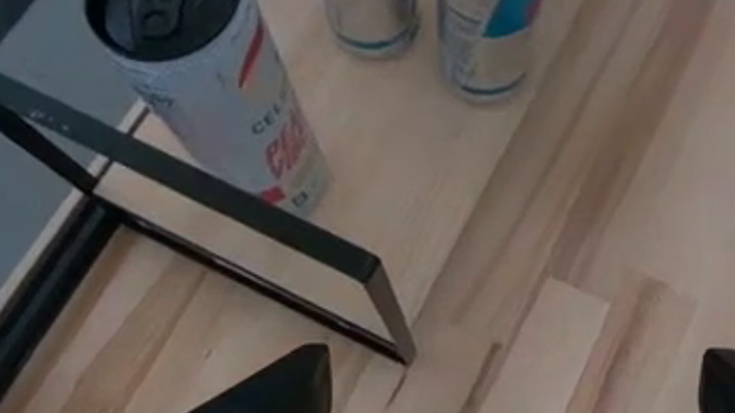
How far into the scene is the spot at (550, 92), counting from the camera? Answer: 0.450 m
The spot at (627, 352) — depth? Answer: 0.378 m
What's the camera's distance to the spot at (216, 92)? Answer: 0.270 m
If you measured straight from the spot at (216, 92) to the spot at (84, 67) with a ruler, what would you get? Answer: 1.446 m
